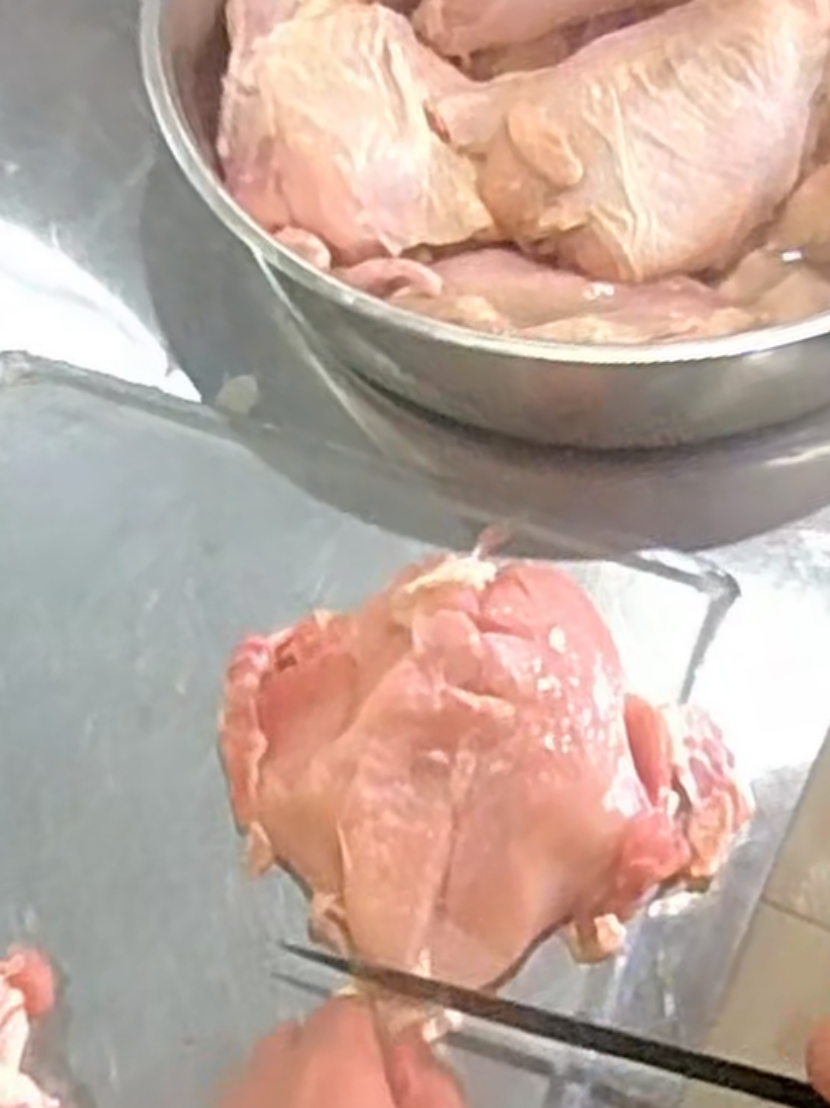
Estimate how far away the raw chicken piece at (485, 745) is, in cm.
42.7
